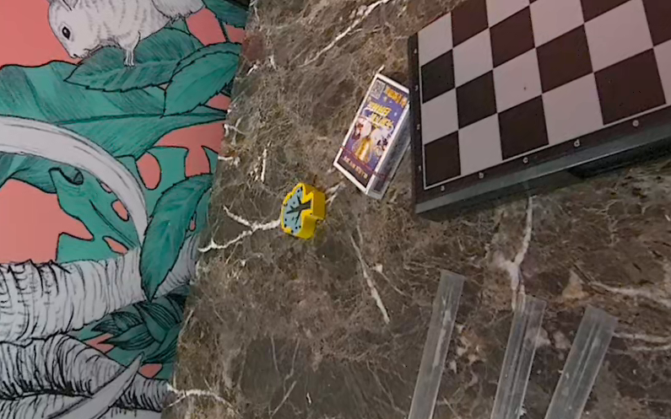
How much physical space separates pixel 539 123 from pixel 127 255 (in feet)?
1.857

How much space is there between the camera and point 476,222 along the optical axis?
41.6 cm

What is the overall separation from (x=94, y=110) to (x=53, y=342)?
27.4cm

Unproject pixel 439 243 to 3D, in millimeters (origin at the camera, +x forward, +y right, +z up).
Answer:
(437, 73, -20)

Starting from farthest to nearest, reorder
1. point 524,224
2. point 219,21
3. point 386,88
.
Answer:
point 219,21
point 386,88
point 524,224

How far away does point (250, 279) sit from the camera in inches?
25.00

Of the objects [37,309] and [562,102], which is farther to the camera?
[37,309]

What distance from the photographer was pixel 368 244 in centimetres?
49.9

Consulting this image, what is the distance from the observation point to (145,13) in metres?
0.751

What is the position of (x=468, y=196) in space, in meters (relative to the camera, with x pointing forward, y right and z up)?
(0.391, 0.086, 0.011)

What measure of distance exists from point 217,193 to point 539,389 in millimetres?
483

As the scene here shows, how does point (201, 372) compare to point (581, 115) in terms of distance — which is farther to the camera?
point (201, 372)

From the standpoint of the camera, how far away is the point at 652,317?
32.1 cm

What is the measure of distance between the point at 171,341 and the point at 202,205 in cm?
17.8

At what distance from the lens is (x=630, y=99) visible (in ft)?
1.040

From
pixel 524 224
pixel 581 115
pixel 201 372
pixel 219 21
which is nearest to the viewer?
pixel 581 115

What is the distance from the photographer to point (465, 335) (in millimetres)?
407

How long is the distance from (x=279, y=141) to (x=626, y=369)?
0.415m

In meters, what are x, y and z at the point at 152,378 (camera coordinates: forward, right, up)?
(0.767, -0.247, -0.206)

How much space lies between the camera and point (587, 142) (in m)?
0.332

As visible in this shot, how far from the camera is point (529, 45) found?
37.2 centimetres

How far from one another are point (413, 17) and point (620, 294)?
282 mm

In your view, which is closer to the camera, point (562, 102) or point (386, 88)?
point (562, 102)
